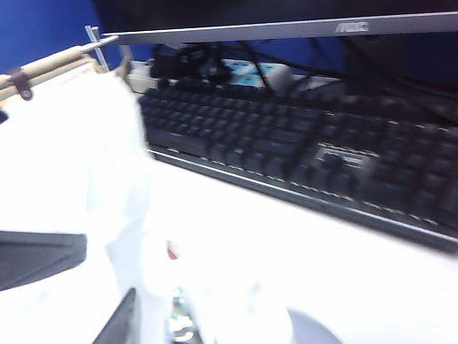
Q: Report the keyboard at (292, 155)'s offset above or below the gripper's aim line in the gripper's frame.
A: Shift 13.1 cm down.
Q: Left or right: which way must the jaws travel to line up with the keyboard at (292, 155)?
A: Right, I think.
